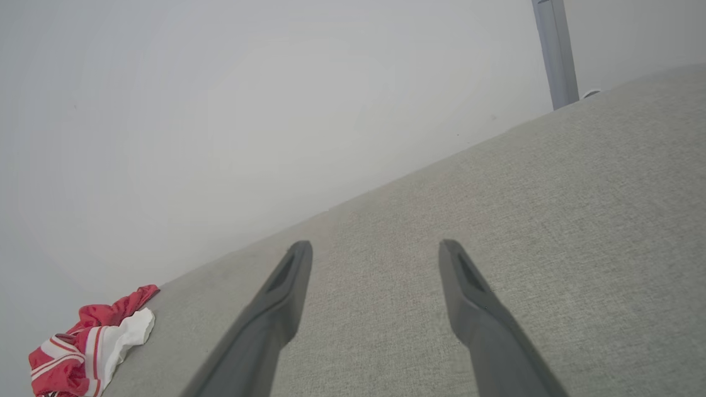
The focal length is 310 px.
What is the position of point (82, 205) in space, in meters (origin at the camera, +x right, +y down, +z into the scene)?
(-0.571, 0.014, 0.669)

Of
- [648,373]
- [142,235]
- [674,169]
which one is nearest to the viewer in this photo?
[648,373]

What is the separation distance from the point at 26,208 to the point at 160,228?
292 millimetres

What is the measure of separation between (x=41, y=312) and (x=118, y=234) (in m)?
0.446

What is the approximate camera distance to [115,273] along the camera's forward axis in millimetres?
772

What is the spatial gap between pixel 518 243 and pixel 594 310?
0.071 meters

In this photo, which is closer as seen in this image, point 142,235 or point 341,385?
point 341,385

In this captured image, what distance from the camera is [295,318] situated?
0.281 feet

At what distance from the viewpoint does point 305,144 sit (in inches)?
22.98

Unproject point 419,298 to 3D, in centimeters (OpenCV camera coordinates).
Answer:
(5.3, 7.9, 24.6)

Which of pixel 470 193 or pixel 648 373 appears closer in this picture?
pixel 648 373

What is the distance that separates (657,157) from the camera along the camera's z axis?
9.38 inches

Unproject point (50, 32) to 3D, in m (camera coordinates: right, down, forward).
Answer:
(-0.489, -0.268, 0.494)

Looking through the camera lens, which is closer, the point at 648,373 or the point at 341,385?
the point at 648,373

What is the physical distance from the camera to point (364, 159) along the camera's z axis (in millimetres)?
596

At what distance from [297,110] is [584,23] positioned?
0.523 m

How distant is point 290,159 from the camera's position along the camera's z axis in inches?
23.63

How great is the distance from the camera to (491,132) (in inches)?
22.04

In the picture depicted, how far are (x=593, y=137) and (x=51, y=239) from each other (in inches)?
40.86

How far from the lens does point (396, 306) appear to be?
0.251 meters

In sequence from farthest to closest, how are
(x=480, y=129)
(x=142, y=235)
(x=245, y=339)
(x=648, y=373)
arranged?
1. (x=142, y=235)
2. (x=480, y=129)
3. (x=648, y=373)
4. (x=245, y=339)

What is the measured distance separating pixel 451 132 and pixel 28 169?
83.9cm

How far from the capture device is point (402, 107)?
0.542m
